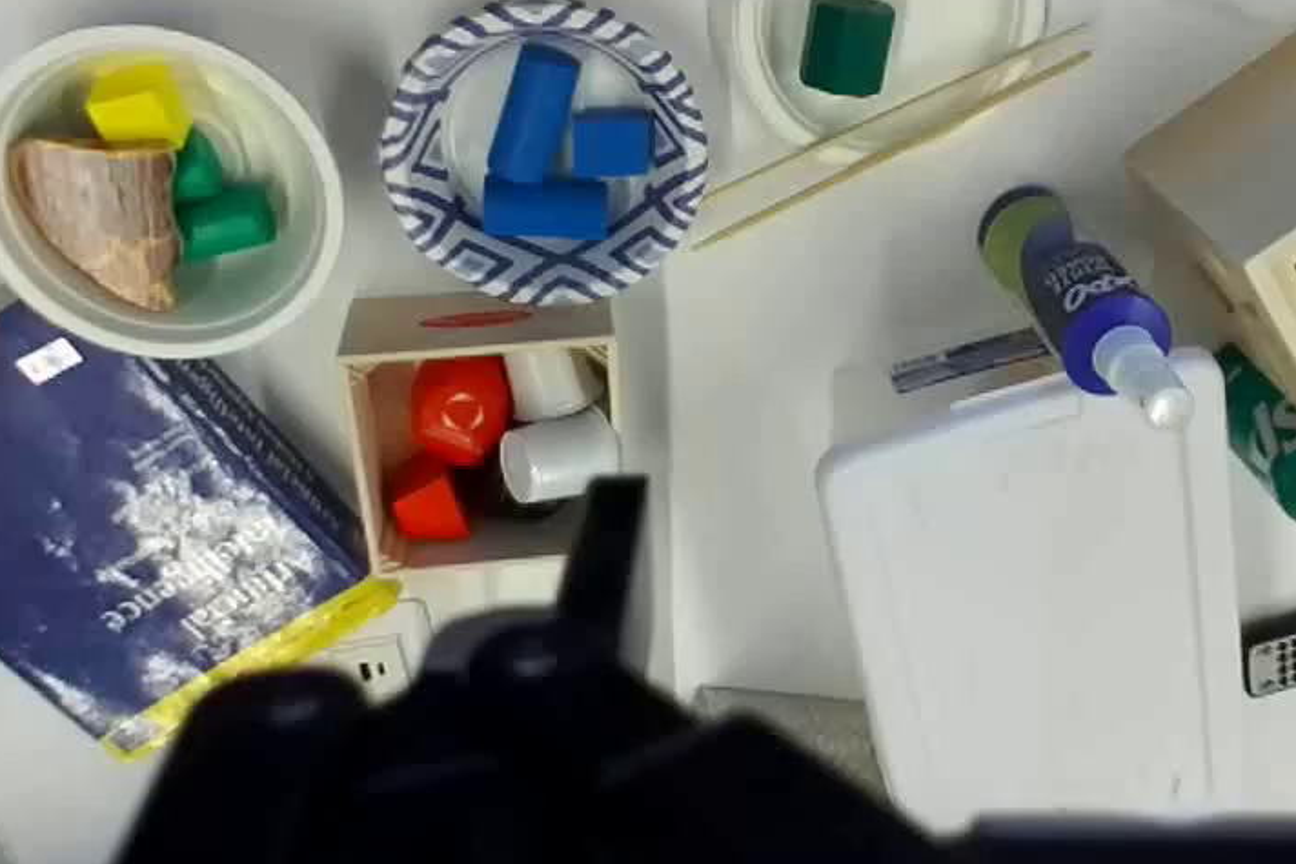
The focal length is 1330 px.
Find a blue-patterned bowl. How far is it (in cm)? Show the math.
Pixel: (523, 268)
Endpoints: (389, 105), (700, 196)
Apparent size = √((700 - 389)² + (196 - 105)²) = 324 px
Physical size ≈ 15.0 cm
Distance = focal length × physical size / apparent size = 1330 × 15.0 / 324 = 61.6 cm
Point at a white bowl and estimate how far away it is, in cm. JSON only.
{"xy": [248, 291], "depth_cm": 63.6}
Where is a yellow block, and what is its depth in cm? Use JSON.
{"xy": [135, 110], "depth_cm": 59.1}
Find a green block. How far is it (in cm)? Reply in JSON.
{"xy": [847, 37], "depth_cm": 63.1}
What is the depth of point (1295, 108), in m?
0.64
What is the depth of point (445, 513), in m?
0.74
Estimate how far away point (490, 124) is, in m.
0.65
